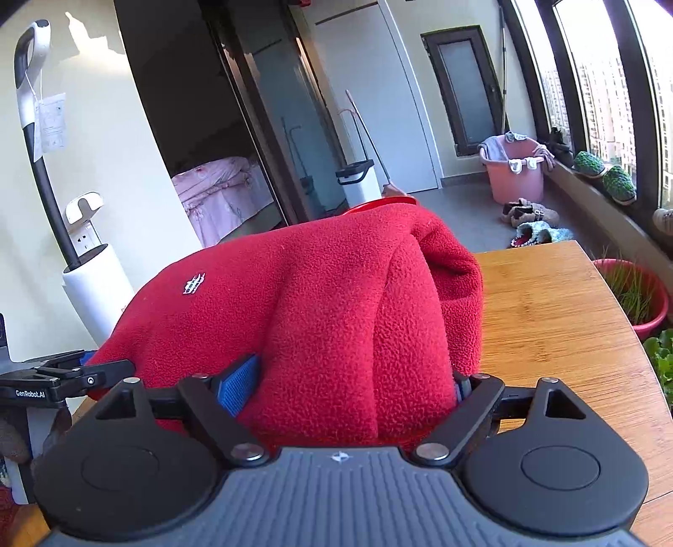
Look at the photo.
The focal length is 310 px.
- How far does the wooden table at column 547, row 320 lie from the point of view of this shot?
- Somewhere near 0.6 feet.
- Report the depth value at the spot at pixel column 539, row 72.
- It's roughly 4.5 feet from the lens.
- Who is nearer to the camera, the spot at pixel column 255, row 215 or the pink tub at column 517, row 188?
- Looks like the pink tub at column 517, row 188.
